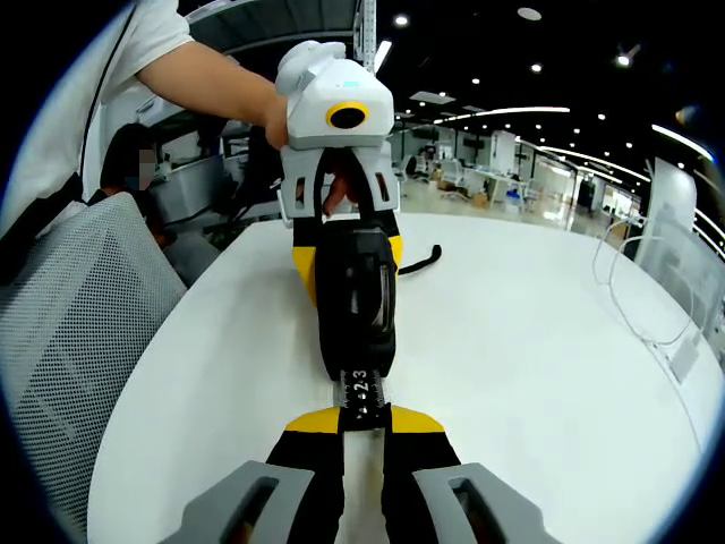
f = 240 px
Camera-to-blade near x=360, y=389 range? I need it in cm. Around 12.2 centimeters.
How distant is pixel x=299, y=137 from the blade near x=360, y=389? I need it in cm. Around 16.4 centimeters.
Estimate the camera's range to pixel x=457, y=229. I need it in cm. Around 42.2 centimeters.
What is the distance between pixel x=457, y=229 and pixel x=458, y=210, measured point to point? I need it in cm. Around 356.6 centimeters.
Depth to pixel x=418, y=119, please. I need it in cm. Around 448.5 centimeters.
